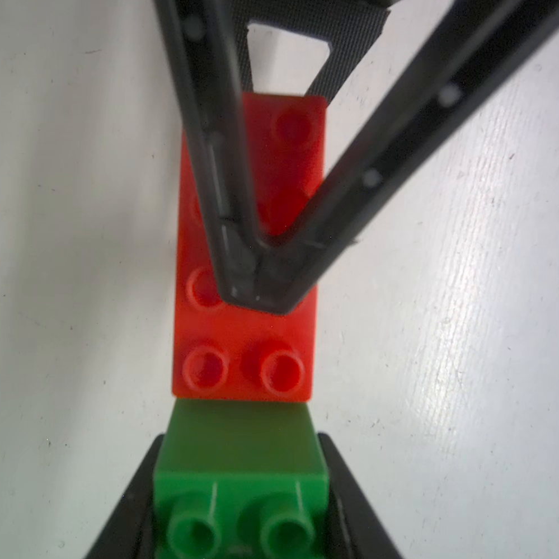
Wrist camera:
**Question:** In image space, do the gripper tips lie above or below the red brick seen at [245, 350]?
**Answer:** Below.

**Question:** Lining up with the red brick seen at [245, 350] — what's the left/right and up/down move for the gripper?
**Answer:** Left 0.0 centimeters, then up 2.9 centimeters.

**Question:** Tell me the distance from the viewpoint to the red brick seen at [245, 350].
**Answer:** 8.5 centimeters.

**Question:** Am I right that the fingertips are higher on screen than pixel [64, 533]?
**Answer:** Yes.

